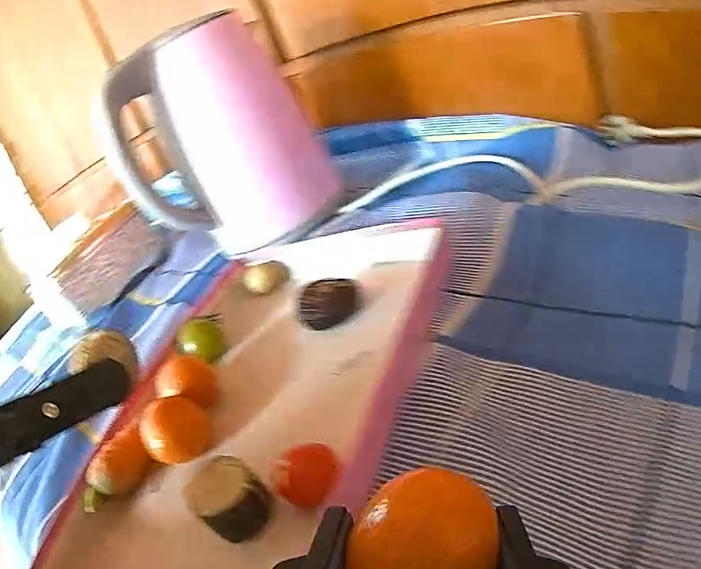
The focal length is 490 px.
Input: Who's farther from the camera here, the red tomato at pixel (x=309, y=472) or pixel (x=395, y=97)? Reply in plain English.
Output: Of the two, the red tomato at pixel (x=309, y=472) and pixel (x=395, y=97), the farther is pixel (x=395, y=97).
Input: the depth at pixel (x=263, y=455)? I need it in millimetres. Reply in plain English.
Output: Pixel (x=263, y=455) has a depth from the camera of 246 millimetres.
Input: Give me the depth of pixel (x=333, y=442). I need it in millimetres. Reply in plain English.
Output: The camera sees pixel (x=333, y=442) at a depth of 234 millimetres.
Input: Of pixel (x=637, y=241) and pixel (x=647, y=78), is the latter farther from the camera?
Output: yes
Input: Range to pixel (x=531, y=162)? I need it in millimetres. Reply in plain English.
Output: The image puts pixel (x=531, y=162) at a depth of 439 millimetres.
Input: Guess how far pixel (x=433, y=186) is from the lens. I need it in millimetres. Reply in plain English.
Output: In this image, the depth of pixel (x=433, y=186) is roughly 428 millimetres.
